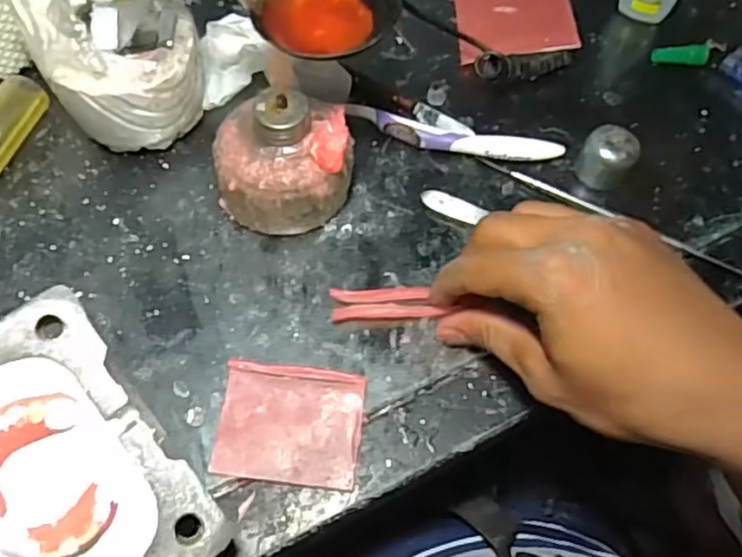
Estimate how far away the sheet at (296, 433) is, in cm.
31.4
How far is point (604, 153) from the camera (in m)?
0.370
